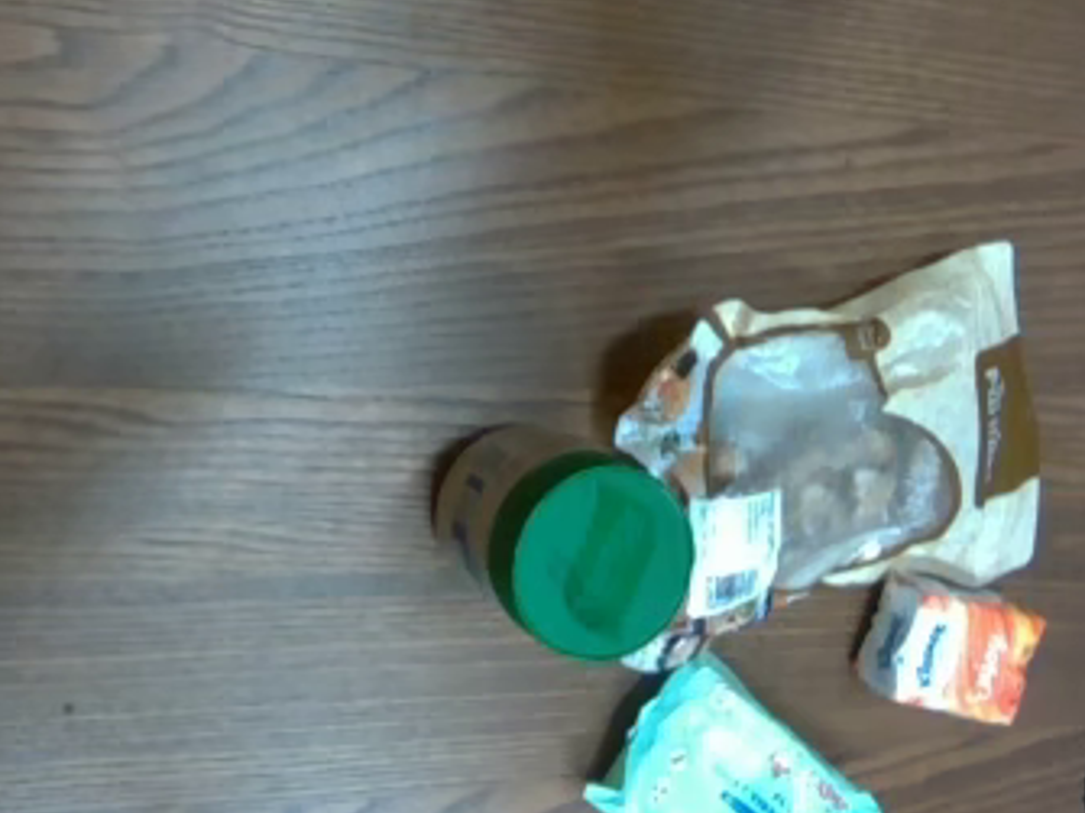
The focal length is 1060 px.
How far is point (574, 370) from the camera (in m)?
0.423
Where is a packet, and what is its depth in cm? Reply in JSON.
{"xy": [723, 788], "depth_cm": 43.5}
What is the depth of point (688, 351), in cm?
40.8
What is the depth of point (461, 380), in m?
0.409
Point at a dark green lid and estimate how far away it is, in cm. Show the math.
Location: (594, 555)
Edge pixels: (547, 645), (636, 468)
Span in pixels = sqrt((636 - 547)^2 + (645 - 468)^2) = 198 px
Real span: about 6.3 cm
Depth = focal length * real span / span in pixels = 1060 * 6.3 / 198 = 33.7 cm
